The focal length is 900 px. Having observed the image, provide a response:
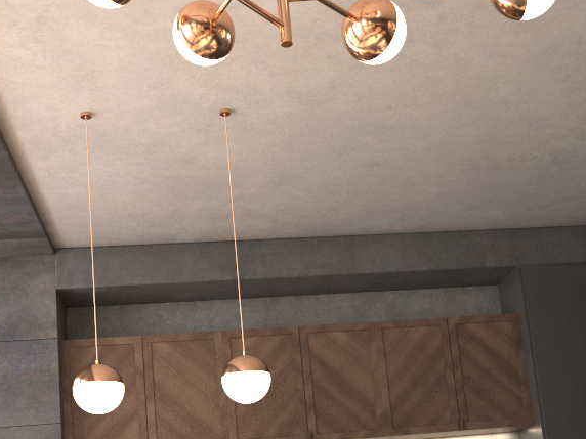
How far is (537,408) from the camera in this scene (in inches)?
254

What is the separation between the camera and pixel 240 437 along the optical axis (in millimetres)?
6284

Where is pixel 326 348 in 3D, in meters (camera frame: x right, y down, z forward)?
(0.24, 0.94, 6.59)

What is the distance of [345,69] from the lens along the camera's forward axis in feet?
15.0

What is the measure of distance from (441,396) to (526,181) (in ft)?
5.50

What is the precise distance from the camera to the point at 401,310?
7116mm

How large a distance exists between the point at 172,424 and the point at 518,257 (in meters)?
2.87

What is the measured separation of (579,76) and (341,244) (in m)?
2.42

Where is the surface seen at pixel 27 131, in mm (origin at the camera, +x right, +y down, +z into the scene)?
(-1377, -443, 4900)

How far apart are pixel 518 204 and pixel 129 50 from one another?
3266 mm

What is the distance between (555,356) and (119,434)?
3222 mm

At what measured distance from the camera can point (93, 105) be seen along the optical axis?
15.4 ft

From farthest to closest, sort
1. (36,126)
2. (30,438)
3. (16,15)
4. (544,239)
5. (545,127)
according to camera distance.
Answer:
(544,239)
(30,438)
(545,127)
(36,126)
(16,15)

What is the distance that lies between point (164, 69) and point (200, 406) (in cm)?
277

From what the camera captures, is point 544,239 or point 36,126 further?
point 544,239

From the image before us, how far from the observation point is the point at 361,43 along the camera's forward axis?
8.93ft

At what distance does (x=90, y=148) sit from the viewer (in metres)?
5.14

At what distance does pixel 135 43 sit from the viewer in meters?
4.23

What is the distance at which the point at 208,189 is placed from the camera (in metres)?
5.79

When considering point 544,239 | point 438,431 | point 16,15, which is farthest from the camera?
point 544,239

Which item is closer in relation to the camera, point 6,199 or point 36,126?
point 36,126

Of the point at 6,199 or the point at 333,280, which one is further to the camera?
the point at 333,280

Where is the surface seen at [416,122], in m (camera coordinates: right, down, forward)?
(0.69, -0.53, 5.15)
